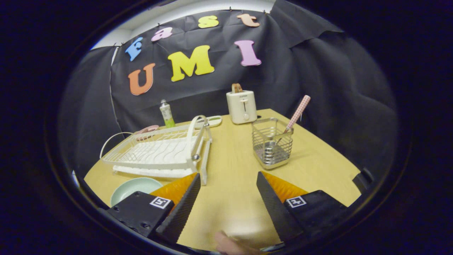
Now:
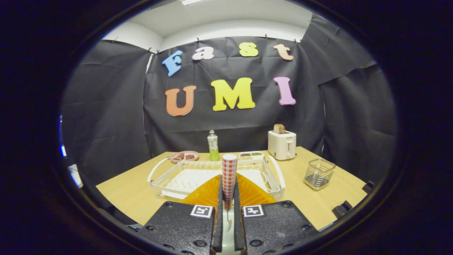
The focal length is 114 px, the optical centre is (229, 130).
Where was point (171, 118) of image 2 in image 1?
[135, 98]
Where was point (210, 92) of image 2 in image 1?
[168, 65]
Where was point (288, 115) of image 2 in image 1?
[255, 77]
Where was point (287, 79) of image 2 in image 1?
[250, 42]
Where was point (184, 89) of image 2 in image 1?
[144, 68]
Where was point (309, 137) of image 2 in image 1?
[282, 99]
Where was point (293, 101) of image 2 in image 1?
[258, 62]
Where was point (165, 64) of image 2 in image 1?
[127, 52]
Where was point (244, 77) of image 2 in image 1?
[201, 45]
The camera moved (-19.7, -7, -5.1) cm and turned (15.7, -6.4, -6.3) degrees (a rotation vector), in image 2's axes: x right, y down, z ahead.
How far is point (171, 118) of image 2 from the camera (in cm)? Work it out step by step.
In image 1: (135, 98)
Lens distortion: too large to triangulate
Depth by eye ~ 93.7 cm
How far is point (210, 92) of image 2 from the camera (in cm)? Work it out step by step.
In image 1: (168, 65)
Lens distortion: too large to triangulate
Depth by eye ~ 92.4 cm
